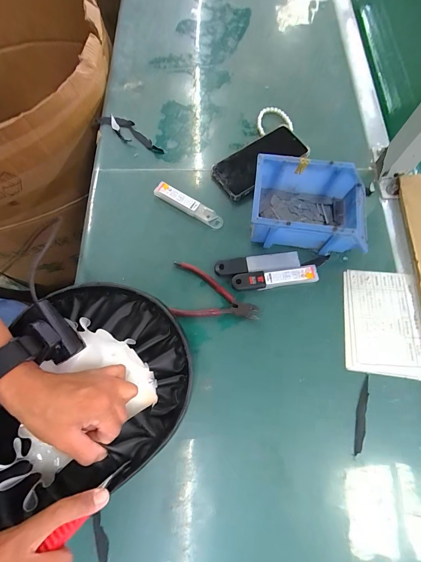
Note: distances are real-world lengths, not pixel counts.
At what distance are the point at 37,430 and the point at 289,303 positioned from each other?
34.2 centimetres

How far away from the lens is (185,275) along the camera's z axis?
441 mm

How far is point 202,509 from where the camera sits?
0.350 m

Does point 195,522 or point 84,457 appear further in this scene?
point 195,522

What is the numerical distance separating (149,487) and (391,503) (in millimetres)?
294

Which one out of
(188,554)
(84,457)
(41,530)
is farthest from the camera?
(188,554)

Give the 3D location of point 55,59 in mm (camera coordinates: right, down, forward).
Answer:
(-492, -704, 916)

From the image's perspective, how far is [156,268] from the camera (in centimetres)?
44.7

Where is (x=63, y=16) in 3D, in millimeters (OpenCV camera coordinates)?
(-420, -757, 825)

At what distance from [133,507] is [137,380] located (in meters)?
0.150

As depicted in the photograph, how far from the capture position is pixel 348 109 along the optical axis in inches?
22.35

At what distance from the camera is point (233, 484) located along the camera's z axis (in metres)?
0.359

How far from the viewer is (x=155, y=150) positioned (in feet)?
1.707

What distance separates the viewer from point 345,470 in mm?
359

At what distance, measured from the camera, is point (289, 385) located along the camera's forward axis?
0.398 meters

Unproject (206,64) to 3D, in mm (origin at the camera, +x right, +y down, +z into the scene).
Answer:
(-8, -442, 588)

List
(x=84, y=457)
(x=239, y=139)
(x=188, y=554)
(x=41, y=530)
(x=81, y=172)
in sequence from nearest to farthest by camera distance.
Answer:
(x=41, y=530), (x=84, y=457), (x=188, y=554), (x=239, y=139), (x=81, y=172)

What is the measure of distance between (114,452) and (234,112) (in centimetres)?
57.8

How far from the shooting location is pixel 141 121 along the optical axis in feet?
1.760

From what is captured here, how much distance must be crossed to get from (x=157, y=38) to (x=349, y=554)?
3.107 ft

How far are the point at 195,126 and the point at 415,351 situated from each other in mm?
519

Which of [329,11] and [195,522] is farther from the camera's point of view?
[329,11]

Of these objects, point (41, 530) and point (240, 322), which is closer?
point (41, 530)
